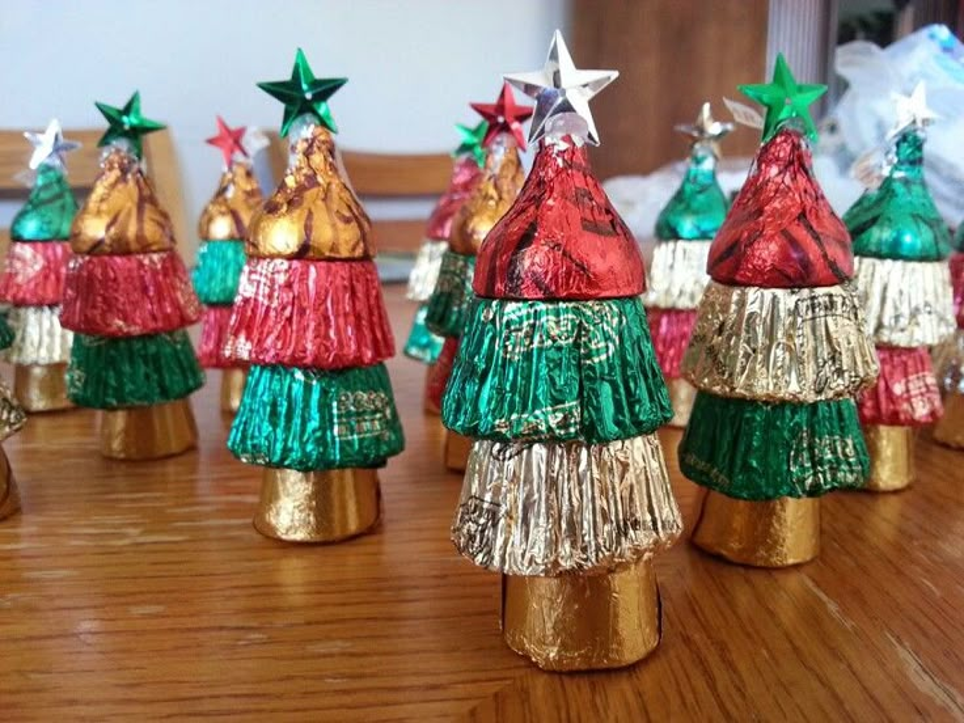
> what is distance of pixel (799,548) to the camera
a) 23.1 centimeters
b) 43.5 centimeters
a) 23.1 centimeters
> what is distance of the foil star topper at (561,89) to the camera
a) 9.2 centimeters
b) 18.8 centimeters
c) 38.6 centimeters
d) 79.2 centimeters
b) 18.8 centimeters
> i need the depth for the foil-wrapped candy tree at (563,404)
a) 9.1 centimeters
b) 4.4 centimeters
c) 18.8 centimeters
c) 18.8 centimeters
